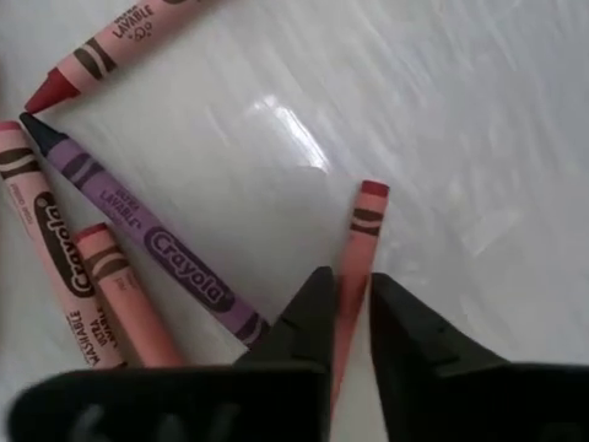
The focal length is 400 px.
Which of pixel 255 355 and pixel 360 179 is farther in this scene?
pixel 360 179

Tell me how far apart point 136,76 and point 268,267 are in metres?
0.063

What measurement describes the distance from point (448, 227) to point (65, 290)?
0.333 ft

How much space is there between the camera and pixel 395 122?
0.349ft

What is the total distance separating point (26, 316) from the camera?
0.350ft

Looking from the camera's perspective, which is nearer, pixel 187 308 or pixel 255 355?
pixel 255 355

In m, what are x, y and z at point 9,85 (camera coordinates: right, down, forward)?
(-0.077, -0.037, 0.110)

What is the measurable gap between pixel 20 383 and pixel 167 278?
47 mm

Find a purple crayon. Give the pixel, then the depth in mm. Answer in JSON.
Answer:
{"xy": [151, 240], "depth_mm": 104}

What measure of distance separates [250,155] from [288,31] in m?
0.036

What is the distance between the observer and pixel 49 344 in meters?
0.106

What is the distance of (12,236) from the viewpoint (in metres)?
0.108

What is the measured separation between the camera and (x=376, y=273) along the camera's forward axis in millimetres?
102

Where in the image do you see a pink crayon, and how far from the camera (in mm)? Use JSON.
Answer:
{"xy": [356, 251], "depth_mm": 104}

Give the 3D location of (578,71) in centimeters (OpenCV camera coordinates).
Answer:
(7.9, -4.2, 10.5)

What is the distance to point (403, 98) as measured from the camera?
0.350 ft

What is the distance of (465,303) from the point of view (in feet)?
0.347

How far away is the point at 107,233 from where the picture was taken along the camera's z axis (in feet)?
0.345

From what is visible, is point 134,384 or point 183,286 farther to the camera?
point 183,286
